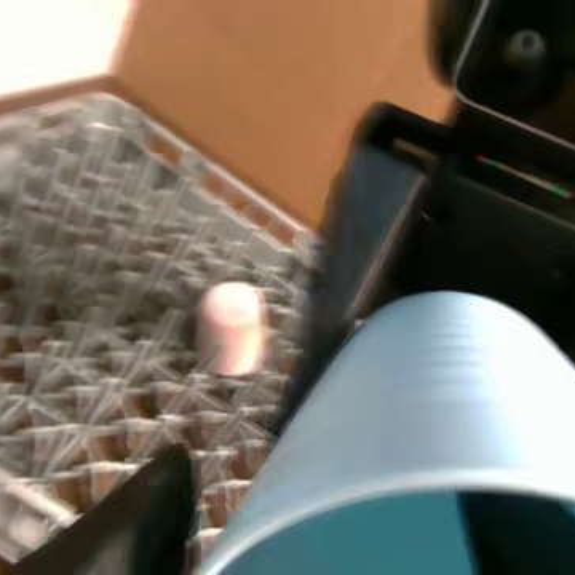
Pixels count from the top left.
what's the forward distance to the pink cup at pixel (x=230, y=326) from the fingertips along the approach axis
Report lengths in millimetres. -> about 374 mm
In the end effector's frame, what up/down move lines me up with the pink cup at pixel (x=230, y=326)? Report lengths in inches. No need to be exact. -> down by 7 in
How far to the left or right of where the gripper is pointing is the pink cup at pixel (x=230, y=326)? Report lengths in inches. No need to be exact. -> left by 4 in
